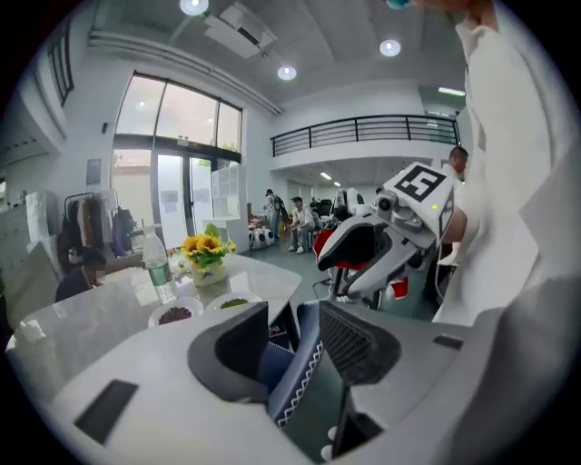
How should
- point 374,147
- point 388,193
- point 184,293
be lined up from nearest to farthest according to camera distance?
point 388,193 → point 184,293 → point 374,147

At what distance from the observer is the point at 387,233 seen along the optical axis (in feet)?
0.494

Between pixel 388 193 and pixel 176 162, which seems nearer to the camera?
pixel 388 193

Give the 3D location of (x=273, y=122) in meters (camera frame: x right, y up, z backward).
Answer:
(-0.797, 4.553, -4.665)

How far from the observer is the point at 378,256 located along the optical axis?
0.460 ft

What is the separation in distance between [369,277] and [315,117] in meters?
5.547

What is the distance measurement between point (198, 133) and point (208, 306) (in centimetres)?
445.0

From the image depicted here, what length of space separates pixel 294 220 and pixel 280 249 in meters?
0.761

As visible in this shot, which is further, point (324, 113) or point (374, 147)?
point (324, 113)

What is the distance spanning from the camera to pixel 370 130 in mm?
3200

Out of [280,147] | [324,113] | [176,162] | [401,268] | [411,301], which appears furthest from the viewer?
[280,147]

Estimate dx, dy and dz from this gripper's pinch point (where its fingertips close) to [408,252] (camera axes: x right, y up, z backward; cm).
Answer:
(11.8, 3.3, -1.2)

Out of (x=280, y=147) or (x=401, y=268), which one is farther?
(x=280, y=147)

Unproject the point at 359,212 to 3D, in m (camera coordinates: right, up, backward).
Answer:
(0.610, 0.196, -1.174)

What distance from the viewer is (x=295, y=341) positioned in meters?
0.516

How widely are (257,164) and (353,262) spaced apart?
16.524ft

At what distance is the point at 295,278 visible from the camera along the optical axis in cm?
48.9

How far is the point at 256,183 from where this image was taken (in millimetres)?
4452

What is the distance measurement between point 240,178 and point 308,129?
3.242m

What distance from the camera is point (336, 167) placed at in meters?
5.030

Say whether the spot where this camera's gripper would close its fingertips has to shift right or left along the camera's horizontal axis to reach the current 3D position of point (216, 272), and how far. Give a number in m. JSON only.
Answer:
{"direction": "left", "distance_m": 0.261}

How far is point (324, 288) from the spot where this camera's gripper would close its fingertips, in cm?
169.7

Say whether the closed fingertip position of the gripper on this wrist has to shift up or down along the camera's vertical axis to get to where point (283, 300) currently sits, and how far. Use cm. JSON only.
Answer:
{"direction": "down", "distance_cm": 13.9}

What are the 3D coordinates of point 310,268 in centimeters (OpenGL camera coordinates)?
(29.0, -57.5, -219.3)

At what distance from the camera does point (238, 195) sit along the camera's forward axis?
283.0cm

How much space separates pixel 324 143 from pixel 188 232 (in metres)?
4.867

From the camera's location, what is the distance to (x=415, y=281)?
1.501 metres
